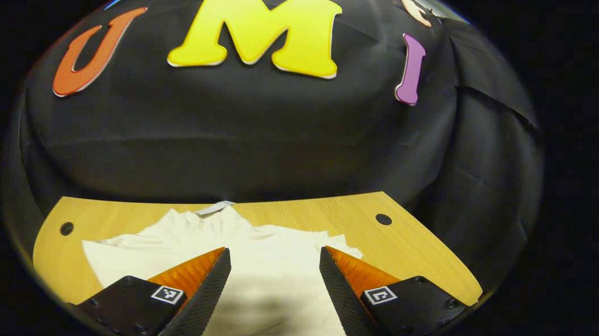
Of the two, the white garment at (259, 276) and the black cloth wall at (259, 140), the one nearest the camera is the white garment.
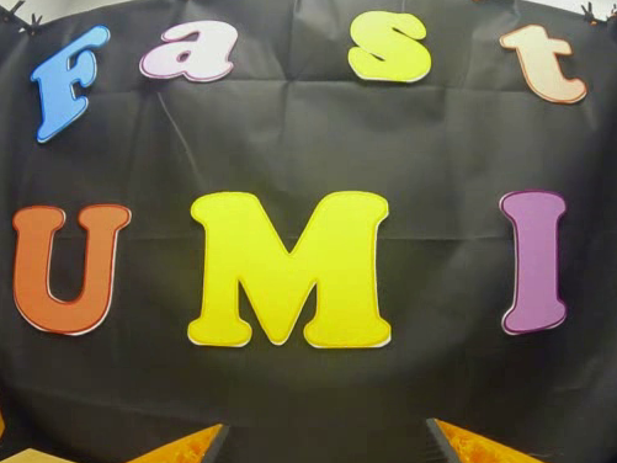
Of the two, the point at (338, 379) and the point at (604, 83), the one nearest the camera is the point at (338, 379).
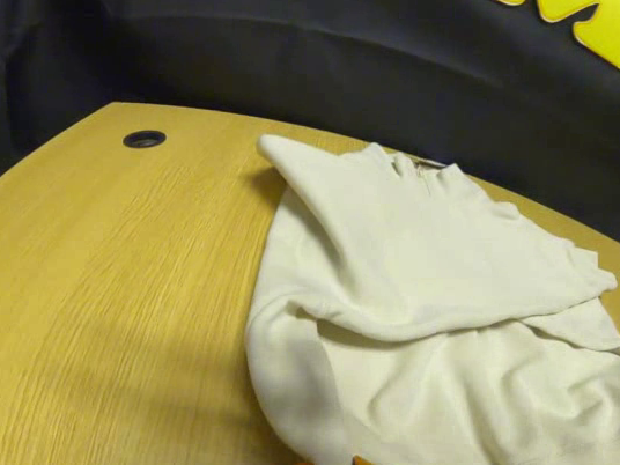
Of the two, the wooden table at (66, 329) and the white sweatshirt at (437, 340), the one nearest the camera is the wooden table.
